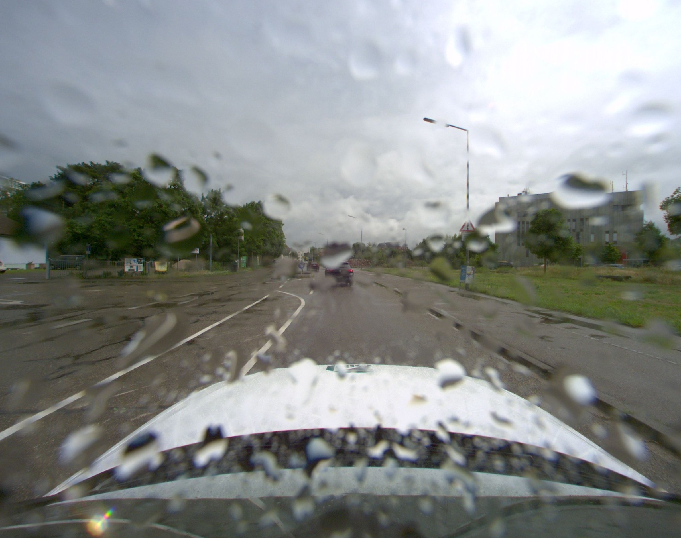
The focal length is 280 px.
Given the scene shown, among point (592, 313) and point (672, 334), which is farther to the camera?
point (592, 313)

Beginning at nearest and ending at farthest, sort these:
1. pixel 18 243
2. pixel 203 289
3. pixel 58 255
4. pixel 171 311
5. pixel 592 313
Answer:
pixel 592 313 < pixel 171 311 < pixel 203 289 < pixel 18 243 < pixel 58 255

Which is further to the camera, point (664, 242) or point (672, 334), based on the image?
point (664, 242)

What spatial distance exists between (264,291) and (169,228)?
15902 mm

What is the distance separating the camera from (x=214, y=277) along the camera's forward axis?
24784mm

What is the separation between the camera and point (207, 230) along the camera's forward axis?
99.3ft

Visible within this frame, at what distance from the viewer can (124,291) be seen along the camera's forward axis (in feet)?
49.1

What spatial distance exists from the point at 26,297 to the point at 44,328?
29.5 feet

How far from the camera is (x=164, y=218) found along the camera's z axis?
22.5 meters

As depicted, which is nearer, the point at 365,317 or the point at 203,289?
the point at 365,317

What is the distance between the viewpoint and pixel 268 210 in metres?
56.1

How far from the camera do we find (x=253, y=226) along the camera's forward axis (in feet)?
160

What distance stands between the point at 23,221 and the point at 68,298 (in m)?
55.8

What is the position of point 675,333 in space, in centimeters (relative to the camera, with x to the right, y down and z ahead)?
(671, 128, 546)

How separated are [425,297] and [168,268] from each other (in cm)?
2347

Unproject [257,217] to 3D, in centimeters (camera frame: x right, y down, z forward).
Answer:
(-1620, -1004, 5445)

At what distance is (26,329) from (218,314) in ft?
14.0

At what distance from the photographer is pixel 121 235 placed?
68.4 ft

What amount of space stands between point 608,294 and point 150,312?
18040 millimetres

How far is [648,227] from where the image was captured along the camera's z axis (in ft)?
128

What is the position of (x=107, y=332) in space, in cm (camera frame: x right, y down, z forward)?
(-546, 146, 664)

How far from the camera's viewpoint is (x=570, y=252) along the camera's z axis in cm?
4300

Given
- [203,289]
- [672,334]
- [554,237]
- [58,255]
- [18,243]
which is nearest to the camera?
[672,334]
